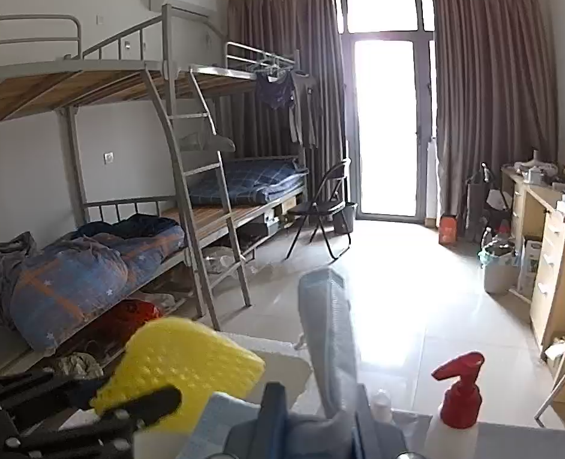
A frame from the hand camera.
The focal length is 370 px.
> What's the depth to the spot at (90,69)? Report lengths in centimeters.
129
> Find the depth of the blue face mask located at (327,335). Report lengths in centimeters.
11
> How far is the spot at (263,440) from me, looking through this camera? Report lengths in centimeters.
8
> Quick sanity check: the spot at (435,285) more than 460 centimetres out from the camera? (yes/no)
no
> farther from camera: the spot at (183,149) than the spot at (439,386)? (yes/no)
yes
